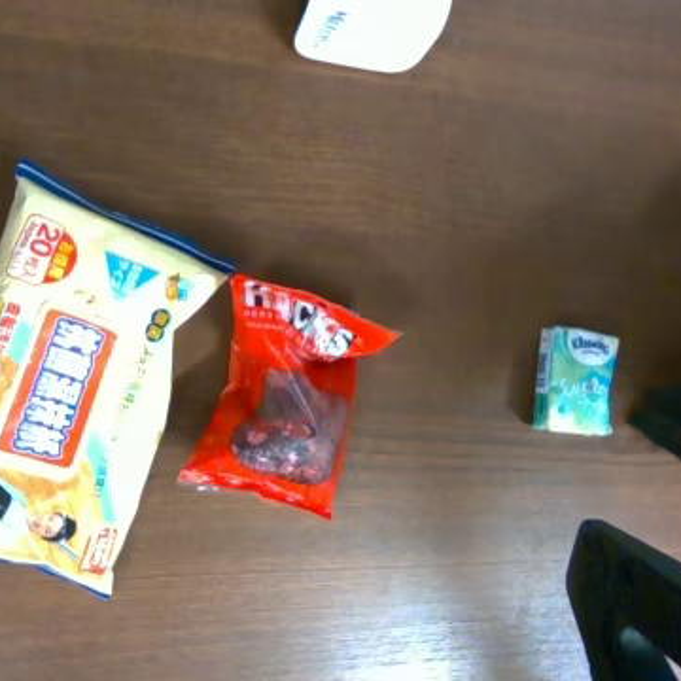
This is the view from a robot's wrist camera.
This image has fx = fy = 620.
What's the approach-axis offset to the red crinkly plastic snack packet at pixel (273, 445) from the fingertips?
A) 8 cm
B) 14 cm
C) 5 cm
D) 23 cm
D
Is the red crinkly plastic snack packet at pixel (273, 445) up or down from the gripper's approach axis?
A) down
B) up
A
